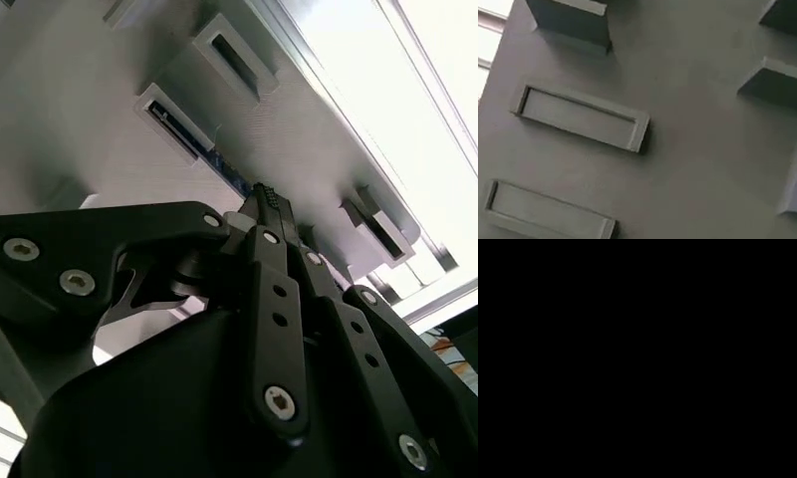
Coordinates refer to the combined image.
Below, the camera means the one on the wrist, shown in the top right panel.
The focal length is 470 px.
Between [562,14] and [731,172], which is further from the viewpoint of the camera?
[731,172]

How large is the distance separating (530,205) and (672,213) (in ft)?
0.20

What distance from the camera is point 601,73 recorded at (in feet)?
0.70

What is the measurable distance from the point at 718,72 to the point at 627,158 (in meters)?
0.06

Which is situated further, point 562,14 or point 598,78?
point 598,78

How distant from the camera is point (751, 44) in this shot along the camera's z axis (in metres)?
0.22

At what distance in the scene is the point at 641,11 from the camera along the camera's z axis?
0.719 feet

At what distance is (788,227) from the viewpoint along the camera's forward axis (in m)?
0.21

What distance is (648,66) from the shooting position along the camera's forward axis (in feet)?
0.70

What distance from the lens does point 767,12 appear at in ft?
0.68

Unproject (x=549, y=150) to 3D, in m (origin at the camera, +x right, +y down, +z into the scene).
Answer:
(-0.039, 0.014, 0.207)

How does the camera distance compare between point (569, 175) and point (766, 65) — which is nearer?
point (766, 65)

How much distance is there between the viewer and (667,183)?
0.21 meters

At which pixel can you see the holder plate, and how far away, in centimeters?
[707,194], 20.7 centimeters

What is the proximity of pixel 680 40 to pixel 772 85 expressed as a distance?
0.05 m

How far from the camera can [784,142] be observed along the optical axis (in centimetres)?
21.2

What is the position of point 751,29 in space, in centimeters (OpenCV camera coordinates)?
(5.0, -3.9, 21.9)

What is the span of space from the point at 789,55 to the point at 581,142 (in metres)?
0.10
